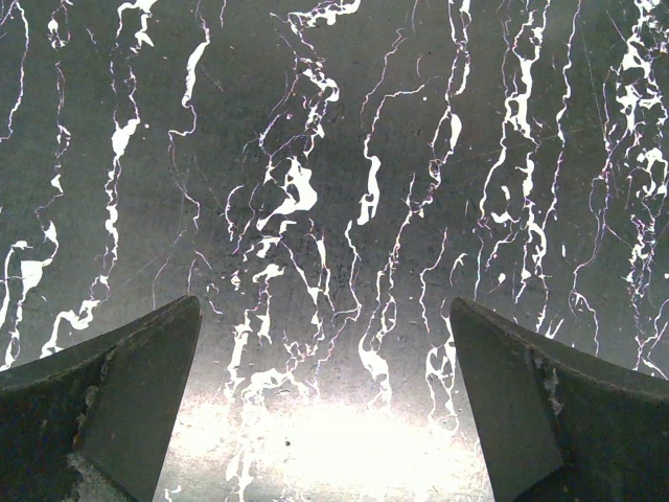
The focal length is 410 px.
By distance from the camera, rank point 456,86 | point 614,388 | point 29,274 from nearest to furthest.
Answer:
point 614,388, point 29,274, point 456,86

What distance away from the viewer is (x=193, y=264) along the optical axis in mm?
287

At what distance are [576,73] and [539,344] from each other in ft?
1.083

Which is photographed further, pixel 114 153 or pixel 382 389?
pixel 382 389

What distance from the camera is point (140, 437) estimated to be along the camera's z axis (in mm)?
104

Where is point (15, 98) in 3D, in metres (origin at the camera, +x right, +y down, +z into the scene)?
(-0.206, -0.103, 0.268)

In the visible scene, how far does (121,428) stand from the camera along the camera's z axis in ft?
0.309

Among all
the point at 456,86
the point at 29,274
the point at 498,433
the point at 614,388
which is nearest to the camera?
the point at 614,388

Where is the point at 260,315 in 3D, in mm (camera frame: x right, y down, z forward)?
(-47, 43, 295)

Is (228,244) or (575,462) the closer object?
(575,462)

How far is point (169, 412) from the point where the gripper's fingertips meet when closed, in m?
0.061

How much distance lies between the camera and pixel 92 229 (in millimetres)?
276

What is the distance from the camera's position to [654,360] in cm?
34.7

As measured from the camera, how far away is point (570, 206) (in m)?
0.333

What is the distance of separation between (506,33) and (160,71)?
26.6 centimetres

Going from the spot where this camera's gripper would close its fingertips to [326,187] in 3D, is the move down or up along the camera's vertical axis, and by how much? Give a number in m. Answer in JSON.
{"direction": "up", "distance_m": 0.068}

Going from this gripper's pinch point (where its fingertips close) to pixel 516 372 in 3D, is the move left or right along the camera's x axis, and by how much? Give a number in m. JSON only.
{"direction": "right", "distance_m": 0.047}

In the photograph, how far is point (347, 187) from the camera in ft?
0.997

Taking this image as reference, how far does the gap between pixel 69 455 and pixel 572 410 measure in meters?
0.094

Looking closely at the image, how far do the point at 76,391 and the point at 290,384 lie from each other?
23.2 cm

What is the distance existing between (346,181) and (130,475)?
0.240m

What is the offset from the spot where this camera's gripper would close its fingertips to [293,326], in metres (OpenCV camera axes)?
(-0.024, 0.034, 0.149)

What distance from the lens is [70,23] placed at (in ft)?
0.896

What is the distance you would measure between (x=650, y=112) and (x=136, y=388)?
1.419 feet

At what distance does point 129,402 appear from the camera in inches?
3.83

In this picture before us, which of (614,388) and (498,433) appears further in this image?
(498,433)

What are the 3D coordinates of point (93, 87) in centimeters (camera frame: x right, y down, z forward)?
(-15.9, -11.4, 27.6)
